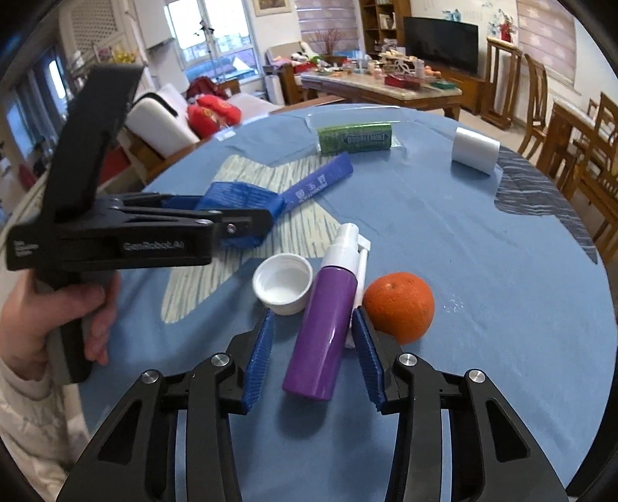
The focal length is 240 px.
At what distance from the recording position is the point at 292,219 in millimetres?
202

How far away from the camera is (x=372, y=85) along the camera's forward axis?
135.4 cm

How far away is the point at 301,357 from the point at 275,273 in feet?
0.20

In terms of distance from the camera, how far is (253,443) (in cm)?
10.1

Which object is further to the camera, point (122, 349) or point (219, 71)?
point (219, 71)

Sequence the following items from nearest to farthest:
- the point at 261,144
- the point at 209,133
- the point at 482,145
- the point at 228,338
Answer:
the point at 228,338 → the point at 482,145 → the point at 261,144 → the point at 209,133

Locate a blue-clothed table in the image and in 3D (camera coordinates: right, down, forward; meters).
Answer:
(483, 239), at (0.142, -0.016, 0.159)

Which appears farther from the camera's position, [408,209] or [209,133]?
[209,133]

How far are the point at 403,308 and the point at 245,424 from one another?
0.351 ft

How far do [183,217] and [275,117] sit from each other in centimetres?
32.6

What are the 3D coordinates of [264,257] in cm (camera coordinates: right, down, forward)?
(-3.5, -0.1, 18.0)

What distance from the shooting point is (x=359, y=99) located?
1.50m

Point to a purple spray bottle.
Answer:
[328, 321]

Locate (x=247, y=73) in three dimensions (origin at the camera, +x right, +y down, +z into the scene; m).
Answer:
(-0.895, -2.619, 2.531)

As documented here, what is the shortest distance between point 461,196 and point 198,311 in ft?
0.82

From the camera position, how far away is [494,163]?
182mm

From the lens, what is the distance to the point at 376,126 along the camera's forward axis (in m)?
0.23

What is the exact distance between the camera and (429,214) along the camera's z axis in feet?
0.60

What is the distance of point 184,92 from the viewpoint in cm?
212.0
